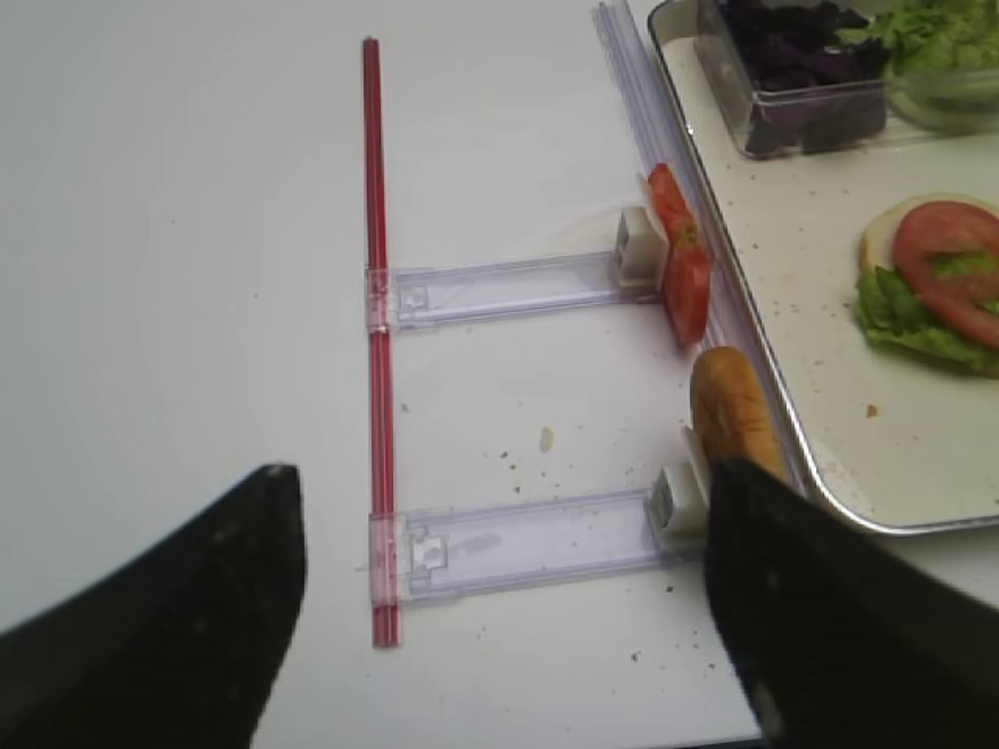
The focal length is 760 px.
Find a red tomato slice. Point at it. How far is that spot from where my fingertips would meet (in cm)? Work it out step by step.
Where the fingertips would meet: at (508, 514), depth: about 12.1 cm
Red tomato slice: at (689, 264), depth: about 34.8 cm
Forward = object depth - fingertip depth = 34.8 - 12.1 = 22.7 cm
Right of the fingertips: about 8.4 cm
Down from the fingertips: about -6.1 cm
Distance = sqrt(forward^2 + right^2 + down^2) = sqrt(22.7^2 + 8.4^2 + (-6.1)^2) = 25.0 cm
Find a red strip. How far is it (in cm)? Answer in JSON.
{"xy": [383, 433], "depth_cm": 36.4}
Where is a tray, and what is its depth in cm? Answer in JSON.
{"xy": [893, 433], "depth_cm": 35.2}
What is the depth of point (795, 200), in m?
0.43
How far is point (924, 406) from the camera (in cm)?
35.8
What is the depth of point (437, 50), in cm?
52.5
